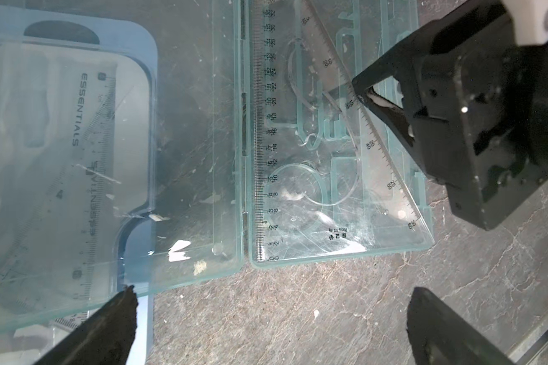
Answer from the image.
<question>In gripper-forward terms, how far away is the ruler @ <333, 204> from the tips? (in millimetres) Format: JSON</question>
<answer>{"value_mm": 111}</answer>
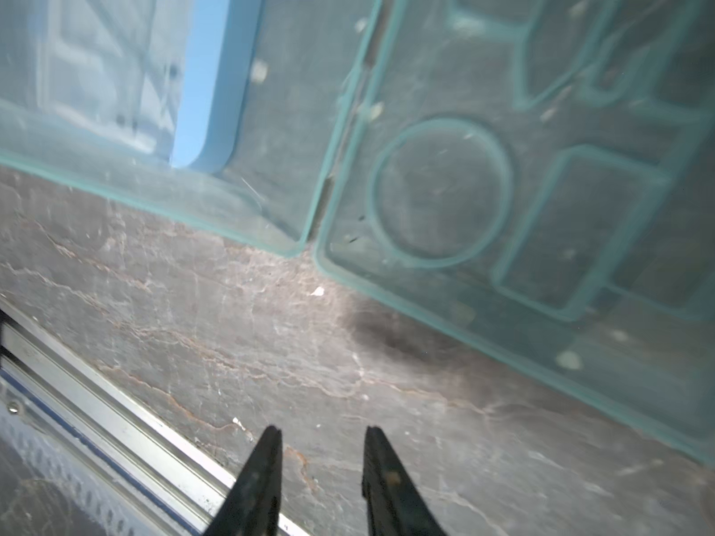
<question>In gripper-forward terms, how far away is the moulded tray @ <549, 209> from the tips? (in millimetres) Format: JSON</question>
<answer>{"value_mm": 38}</answer>
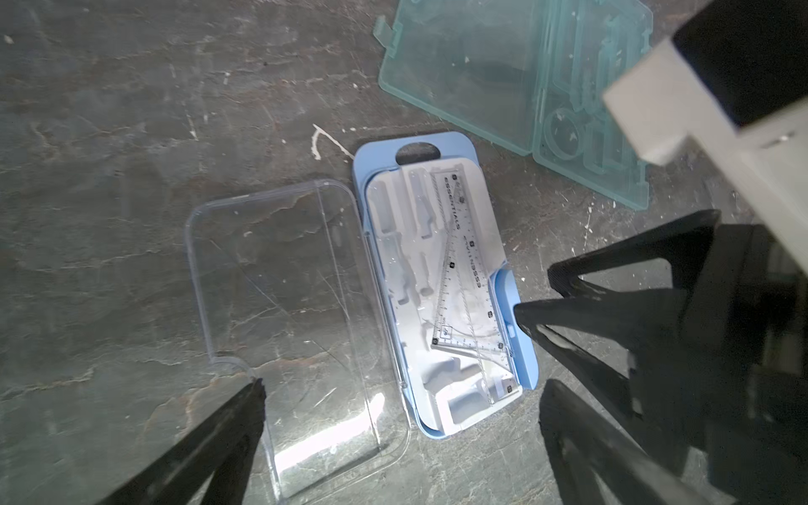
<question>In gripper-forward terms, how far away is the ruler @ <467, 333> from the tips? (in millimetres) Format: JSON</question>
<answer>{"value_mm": 94}</answer>
